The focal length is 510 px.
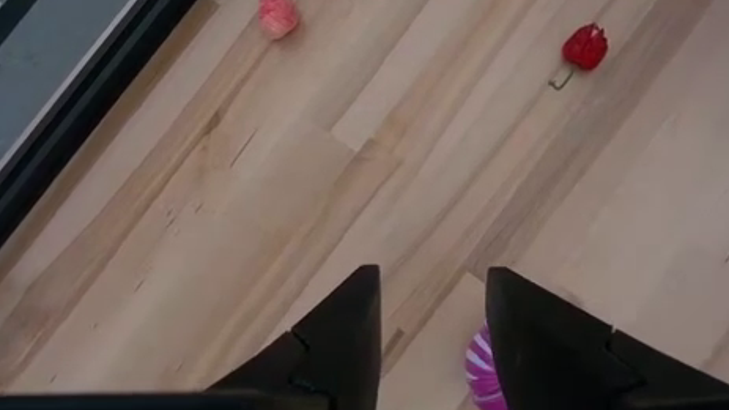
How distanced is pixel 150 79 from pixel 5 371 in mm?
211

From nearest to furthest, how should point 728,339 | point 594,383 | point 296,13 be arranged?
1. point 594,383
2. point 728,339
3. point 296,13

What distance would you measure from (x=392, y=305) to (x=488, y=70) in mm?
157

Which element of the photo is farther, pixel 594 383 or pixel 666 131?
pixel 666 131

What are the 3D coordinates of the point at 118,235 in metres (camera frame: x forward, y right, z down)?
(0.338, -0.159, 0.020)

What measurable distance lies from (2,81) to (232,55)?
1.36 metres

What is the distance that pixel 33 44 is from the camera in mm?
1378

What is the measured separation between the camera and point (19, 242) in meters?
0.35

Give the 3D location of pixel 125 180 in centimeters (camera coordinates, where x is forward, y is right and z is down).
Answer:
(34.3, -15.8, -1.6)

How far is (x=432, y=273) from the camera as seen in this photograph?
30.5 centimetres

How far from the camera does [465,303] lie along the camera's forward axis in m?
0.30

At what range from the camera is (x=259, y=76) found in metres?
0.34

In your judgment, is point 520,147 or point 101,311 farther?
point 101,311

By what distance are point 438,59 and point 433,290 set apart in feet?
0.48

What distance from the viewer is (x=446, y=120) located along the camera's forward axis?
0.32m

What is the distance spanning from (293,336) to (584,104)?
284mm

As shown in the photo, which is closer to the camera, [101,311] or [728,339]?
[728,339]

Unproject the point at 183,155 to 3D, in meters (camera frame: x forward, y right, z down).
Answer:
(0.339, -0.118, -0.033)

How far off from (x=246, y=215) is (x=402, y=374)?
13.7 cm

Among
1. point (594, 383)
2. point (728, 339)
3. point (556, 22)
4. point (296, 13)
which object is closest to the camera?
point (594, 383)

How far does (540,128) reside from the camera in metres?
0.31

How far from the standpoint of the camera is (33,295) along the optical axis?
0.34 metres

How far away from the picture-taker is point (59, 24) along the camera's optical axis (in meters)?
1.38
